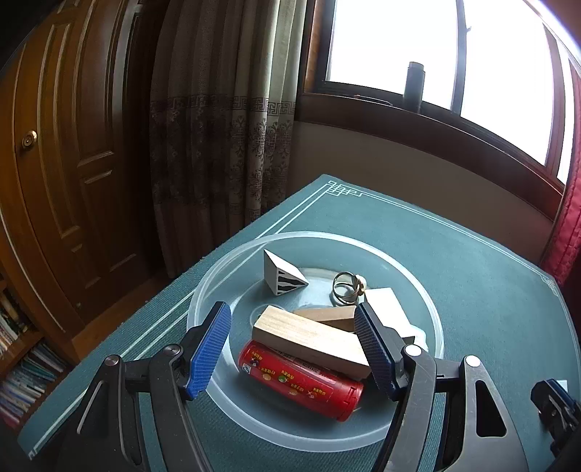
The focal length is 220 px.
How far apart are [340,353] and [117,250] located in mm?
1151

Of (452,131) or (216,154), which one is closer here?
(452,131)

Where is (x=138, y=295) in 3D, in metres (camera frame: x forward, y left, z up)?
(1.004, 0.836, -0.277)

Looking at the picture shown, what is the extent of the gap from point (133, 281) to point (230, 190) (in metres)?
0.79

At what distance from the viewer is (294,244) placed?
25.8cm

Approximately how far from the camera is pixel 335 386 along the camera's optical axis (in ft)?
0.41

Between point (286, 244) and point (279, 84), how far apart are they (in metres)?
0.63

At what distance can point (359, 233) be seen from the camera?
1.112 ft

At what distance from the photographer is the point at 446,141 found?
19.93 inches

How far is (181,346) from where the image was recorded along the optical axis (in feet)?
0.24

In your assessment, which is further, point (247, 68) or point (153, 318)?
point (247, 68)

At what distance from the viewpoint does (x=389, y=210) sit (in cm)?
41.8

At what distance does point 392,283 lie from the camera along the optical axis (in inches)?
8.98

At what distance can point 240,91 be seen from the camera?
0.59 meters

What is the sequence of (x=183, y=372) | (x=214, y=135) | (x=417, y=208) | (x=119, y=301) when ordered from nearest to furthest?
(x=183, y=372) < (x=417, y=208) < (x=214, y=135) < (x=119, y=301)

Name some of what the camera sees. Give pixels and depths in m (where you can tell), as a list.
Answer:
- wooden door (73, 145)
- curtain (218, 127): 0.686 m
- red can (301, 387): 0.126 m
- clear plastic bowl (218, 280)
- white block (385, 309): 0.183 m
- wooden block (309, 340): 0.143 m

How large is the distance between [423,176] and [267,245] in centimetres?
61.2

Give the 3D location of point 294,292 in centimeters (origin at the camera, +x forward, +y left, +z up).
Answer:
(23.0, -0.4, -4.9)
